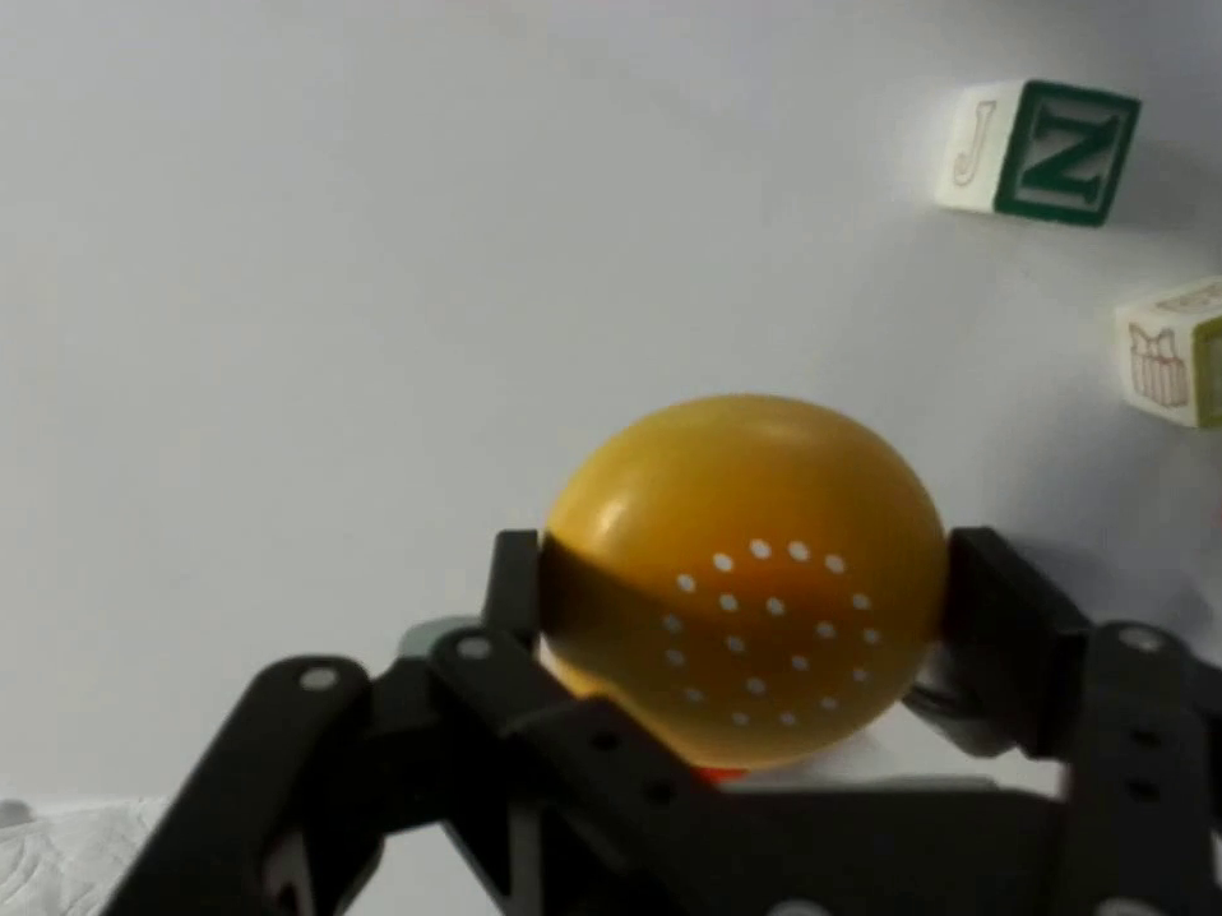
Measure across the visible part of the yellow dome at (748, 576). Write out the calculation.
Physical size ≈ 6.7 cm
Edge pixels: (577, 472), (913, 677)
Size in the image = sqrt((913 - 577)^2 + (677 - 472)^2) = 394 px
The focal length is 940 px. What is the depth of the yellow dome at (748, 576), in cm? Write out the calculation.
Distance from the camera = focal length * physical size / size in the image = 940 * 6.7 / 394 = 16.0 cm
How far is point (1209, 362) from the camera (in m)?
0.235
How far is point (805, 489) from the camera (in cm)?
15.2
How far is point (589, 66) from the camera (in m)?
0.228
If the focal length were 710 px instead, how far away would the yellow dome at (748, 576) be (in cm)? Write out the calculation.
Distance from the camera = focal length * physical size / size in the image = 710 * 6.7 / 394 = 12.1 cm
